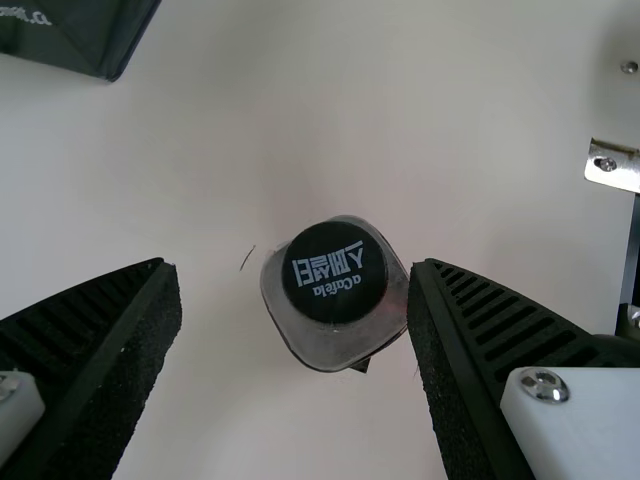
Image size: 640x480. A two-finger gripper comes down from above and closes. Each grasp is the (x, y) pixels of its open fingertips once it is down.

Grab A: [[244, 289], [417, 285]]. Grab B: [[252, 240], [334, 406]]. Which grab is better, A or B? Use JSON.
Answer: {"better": "A", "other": "slips"}

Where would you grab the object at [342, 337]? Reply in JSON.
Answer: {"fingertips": [[240, 312], [424, 281]]}

